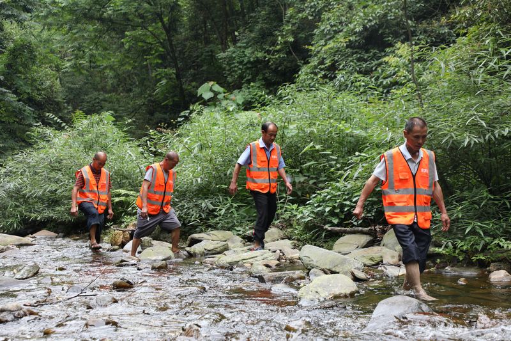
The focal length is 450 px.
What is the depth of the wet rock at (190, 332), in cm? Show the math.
Edge pixels: (181, 331), (200, 331)
True size: about 14.1 cm
Size in the image = 200 - 181 = 19 px
Depth = focal length * true size / size in the image = 450 * 14.1 / 19 = 333.9 cm
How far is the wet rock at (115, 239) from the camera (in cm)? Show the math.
Edge pixels: (116, 230), (116, 246)
True size: about 32.4 cm
Size in the image = 246 - 230 = 16 px
Depth = focal length * true size / size in the image = 450 * 32.4 / 16 = 911.2 cm
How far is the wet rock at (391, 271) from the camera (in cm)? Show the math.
Edge pixels: (380, 268), (405, 270)
True size: about 29.8 cm
Size in the image = sqrt((405 - 380)^2 + (270 - 268)^2) = 25 px
Depth = focal length * true size / size in the image = 450 * 29.8 / 25 = 536.4 cm
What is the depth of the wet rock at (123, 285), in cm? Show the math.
Edge pixels: (111, 285), (133, 284)
True size: about 23.7 cm
Size in the image = sqrt((133 - 111)^2 + (285 - 284)^2) = 22 px
Depth = focal length * true size / size in the image = 450 * 23.7 / 22 = 484.8 cm
